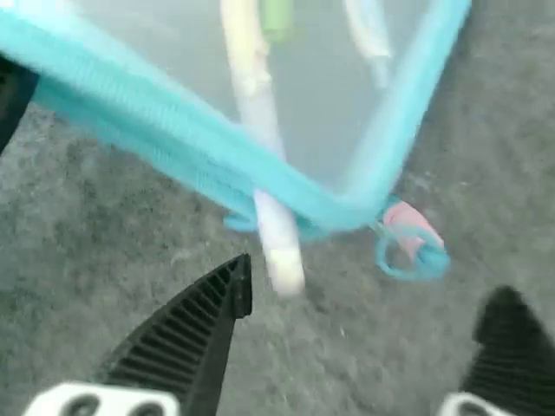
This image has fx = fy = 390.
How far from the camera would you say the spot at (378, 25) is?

~7.8 in

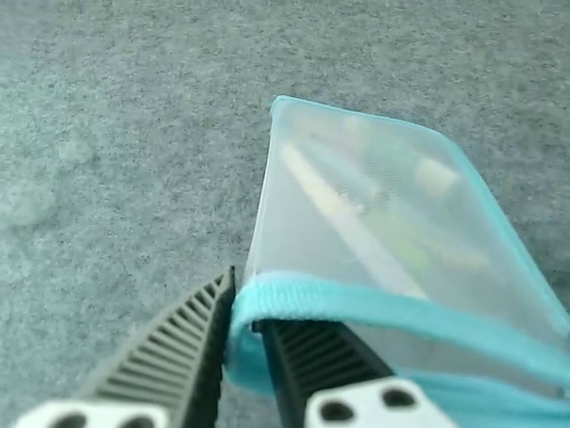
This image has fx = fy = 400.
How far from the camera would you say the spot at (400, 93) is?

~10.3 in

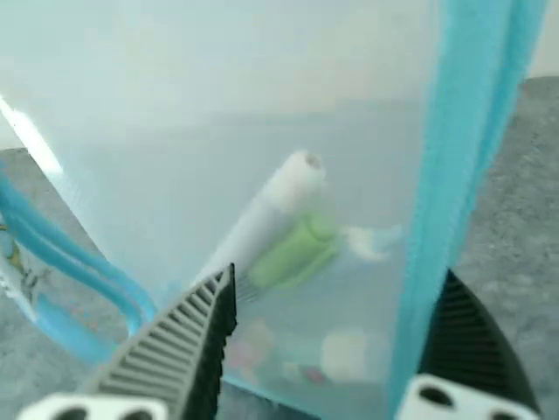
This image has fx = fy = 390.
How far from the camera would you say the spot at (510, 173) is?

~11.8 in

